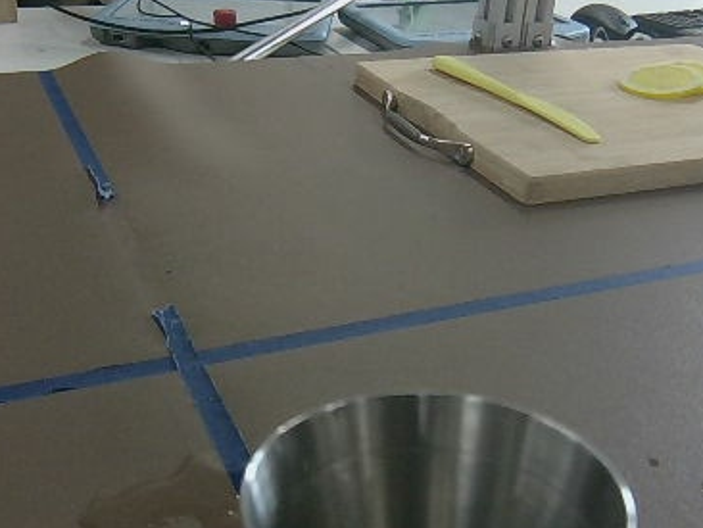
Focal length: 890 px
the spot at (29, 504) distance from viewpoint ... 10.6 inches
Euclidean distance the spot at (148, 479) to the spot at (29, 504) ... 1.4 inches
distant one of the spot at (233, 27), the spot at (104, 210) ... the spot at (233, 27)
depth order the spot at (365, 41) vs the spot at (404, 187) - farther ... the spot at (365, 41)
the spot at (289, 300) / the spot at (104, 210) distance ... 5.0 inches
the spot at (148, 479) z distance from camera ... 11.1 inches
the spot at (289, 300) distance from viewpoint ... 15.2 inches
